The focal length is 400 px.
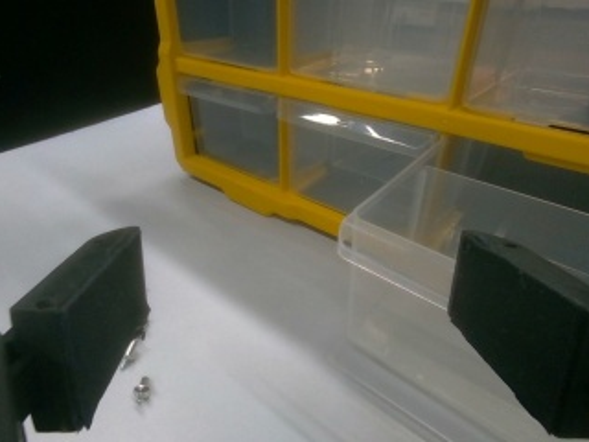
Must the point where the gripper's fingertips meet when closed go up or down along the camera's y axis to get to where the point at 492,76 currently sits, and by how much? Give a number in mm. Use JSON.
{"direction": "up", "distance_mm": 80}

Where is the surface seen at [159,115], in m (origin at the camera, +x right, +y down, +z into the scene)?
(-0.198, -0.154, 0.568)

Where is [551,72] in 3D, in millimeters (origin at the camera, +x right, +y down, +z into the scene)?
(117, -68, 194)

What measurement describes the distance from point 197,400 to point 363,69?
21.5cm

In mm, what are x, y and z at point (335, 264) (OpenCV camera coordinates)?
(30, 32, 301)

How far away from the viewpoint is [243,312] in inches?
10.14

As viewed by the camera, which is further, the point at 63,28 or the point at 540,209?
the point at 63,28

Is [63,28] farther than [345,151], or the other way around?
[63,28]

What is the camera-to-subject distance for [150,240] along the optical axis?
1.055ft

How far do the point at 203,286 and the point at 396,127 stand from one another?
164mm

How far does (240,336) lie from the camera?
24.1cm

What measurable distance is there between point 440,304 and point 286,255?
6.75 inches

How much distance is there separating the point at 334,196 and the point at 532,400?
0.24 m

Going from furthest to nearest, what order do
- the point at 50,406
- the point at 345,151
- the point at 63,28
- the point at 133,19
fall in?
1. the point at 133,19
2. the point at 63,28
3. the point at 345,151
4. the point at 50,406

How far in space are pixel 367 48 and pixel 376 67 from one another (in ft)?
0.04

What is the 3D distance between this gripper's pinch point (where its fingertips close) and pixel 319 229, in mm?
224

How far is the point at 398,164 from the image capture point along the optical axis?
264 mm

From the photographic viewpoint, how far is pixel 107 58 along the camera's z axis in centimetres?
53.5

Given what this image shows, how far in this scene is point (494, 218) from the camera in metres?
0.20

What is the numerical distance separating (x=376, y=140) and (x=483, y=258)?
0.17 meters

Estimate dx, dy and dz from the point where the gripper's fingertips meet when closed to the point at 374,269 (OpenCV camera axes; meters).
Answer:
(0.032, 0.013, 0.046)

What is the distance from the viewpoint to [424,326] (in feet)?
0.57

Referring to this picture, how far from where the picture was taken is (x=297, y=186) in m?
0.33

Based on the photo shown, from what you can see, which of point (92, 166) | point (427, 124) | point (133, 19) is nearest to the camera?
point (427, 124)

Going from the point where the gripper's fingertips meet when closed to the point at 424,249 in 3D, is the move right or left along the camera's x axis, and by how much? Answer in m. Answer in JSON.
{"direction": "right", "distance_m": 0.047}

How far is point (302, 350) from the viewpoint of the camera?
0.23m

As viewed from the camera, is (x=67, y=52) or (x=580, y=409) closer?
(x=580, y=409)
